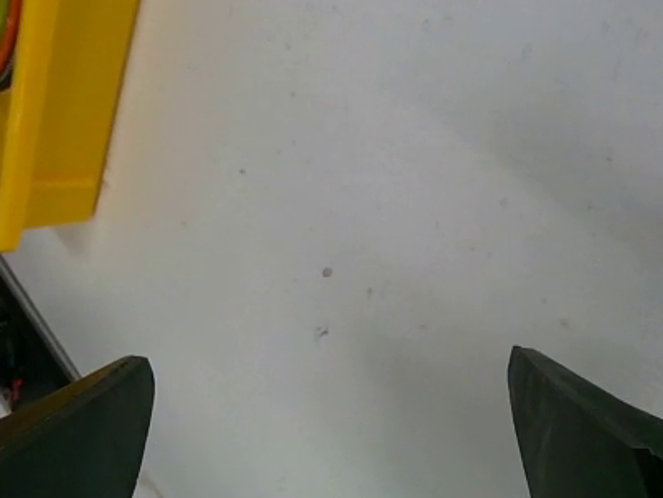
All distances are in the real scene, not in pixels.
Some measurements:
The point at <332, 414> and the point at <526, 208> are 129 mm apart.
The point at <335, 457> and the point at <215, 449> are 93 mm apart.
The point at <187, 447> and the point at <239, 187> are 157 mm apart.
